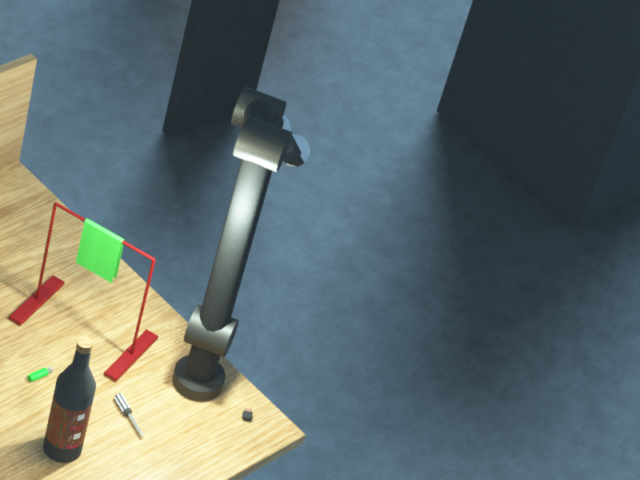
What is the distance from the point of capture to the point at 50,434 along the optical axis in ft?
15.033

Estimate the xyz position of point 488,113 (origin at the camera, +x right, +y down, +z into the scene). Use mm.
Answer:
(463, -348, 6550)

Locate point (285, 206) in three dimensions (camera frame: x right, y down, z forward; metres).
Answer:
(-0.092, -0.087, 6.278)

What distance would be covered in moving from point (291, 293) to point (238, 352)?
0.271m

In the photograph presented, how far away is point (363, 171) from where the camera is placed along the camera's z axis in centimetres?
644.9

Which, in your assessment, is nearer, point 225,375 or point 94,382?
point 94,382

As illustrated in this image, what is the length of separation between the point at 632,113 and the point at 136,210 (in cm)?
131.6

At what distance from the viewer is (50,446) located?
459.6 centimetres

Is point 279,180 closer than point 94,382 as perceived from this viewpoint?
No

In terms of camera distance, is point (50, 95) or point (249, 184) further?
point (50, 95)

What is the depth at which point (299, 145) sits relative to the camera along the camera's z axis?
16.206 feet

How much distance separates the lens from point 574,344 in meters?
6.137

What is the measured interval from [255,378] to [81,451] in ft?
3.983

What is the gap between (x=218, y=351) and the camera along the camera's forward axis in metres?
4.716

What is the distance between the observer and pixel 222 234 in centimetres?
456.5

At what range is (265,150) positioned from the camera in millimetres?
4393

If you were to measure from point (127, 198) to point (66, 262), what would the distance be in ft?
3.830

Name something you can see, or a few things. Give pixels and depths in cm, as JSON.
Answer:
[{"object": "bottle", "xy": [71, 406], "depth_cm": 450.6}]
